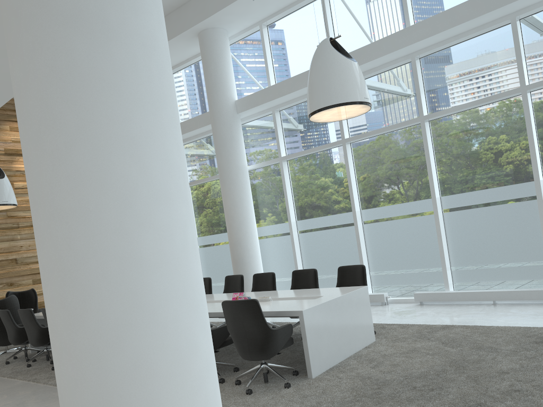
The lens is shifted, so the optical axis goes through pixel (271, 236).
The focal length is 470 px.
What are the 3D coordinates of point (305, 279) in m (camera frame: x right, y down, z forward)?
(0.53, 0.67, 7.30)

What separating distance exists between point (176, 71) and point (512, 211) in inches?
340

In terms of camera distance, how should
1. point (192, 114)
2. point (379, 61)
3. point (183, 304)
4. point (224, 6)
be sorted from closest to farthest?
point (183, 304)
point (379, 61)
point (224, 6)
point (192, 114)

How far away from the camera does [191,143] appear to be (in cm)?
1194

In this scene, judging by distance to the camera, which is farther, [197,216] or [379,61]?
[197,216]

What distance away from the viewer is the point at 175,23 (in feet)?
33.4

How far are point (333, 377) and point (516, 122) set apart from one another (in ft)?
16.4

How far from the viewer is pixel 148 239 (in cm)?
178

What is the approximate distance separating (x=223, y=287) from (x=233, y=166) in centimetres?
326

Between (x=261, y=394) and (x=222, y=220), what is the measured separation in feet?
23.6

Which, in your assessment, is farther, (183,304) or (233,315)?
(233,315)

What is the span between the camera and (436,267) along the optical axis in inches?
325

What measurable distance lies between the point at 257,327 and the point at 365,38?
20.9 feet

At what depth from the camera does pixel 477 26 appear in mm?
7226

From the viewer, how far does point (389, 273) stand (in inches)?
349

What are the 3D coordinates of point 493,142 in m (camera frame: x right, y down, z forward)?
(3.51, -1.47, 7.42)

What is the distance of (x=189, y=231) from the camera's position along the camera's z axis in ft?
6.46

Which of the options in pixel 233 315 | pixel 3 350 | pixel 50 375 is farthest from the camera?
pixel 3 350

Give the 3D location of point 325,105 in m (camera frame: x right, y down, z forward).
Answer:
(0.70, -1.69, 6.10)

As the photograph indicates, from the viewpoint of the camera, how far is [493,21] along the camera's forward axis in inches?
279

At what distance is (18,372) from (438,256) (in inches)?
282

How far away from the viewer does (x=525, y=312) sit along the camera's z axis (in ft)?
21.4
